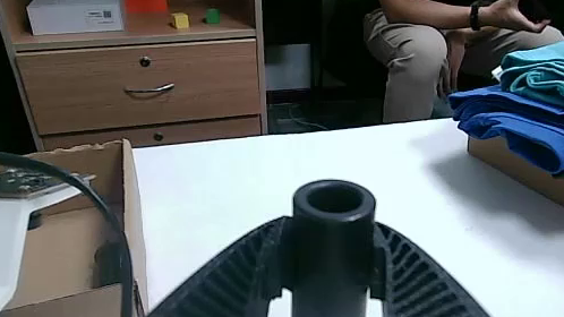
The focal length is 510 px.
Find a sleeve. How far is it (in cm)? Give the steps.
Pixel: (332, 277)
Edge pixels: (290, 261), (372, 264)
Size in the image = √((372 - 290)² + (264 - 261)²) = 82 px
Physical size ≈ 2.0 cm
Distance = focal length · physical size / size in the image = 510 · 2.0 / 82 = 12.4 cm
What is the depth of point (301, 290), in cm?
12.7
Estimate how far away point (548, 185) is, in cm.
37.4
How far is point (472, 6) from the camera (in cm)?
124.8
